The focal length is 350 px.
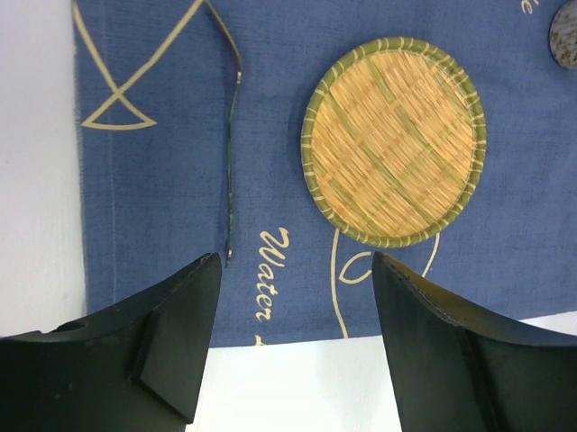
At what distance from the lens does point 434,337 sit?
84mm

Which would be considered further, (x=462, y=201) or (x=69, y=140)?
(x=462, y=201)

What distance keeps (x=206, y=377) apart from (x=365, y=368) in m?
0.16

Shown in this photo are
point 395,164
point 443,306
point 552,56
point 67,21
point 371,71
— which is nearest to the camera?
point 443,306

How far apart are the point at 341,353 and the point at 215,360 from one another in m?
0.12

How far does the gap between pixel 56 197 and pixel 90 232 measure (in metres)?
0.04

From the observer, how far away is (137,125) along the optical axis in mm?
264

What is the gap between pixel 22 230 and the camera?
0.26 metres

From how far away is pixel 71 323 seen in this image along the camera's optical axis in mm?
79

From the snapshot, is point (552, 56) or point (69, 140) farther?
point (552, 56)

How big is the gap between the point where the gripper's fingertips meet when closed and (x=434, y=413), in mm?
77

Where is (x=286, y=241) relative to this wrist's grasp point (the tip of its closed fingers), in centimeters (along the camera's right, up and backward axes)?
(-0.7, -0.3, -16.3)

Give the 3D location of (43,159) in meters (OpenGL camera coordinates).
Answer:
(-0.182, 0.042, -0.254)

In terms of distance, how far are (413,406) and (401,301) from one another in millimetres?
30

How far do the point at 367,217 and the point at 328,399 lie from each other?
0.19m

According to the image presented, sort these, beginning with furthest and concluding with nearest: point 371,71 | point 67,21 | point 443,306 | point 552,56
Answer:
point 552,56, point 371,71, point 67,21, point 443,306

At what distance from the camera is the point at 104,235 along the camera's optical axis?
270 millimetres

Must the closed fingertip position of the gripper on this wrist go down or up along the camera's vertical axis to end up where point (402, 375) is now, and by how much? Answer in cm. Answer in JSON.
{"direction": "down", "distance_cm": 3.2}

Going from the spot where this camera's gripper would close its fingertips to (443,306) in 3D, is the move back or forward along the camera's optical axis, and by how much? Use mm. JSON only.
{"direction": "back", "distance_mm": 62}

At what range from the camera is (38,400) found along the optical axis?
0.169 ft

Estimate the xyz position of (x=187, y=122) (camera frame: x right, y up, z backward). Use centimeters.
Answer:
(-8.2, 7.3, -27.3)

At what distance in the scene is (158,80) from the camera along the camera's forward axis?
26.3 cm

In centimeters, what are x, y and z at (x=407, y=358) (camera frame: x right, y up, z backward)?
(3.4, -4.3, -10.5)

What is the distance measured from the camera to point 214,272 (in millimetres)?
141

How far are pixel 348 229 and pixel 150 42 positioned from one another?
212 mm

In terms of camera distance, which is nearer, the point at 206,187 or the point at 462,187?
the point at 206,187

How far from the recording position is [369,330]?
350 mm
